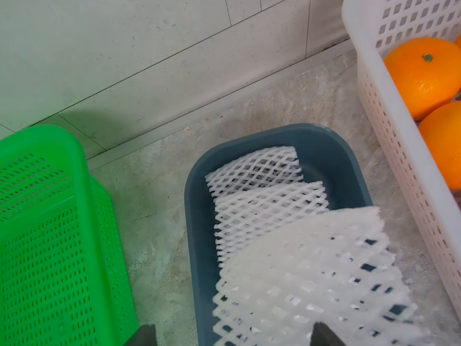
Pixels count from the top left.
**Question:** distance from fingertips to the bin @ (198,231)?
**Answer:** 14.3 centimeters in a straight line.

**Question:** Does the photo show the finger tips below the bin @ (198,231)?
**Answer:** Yes.

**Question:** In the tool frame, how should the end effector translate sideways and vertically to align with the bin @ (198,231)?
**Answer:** Shift 3.6 centimeters to the left and 4.6 centimeters down.

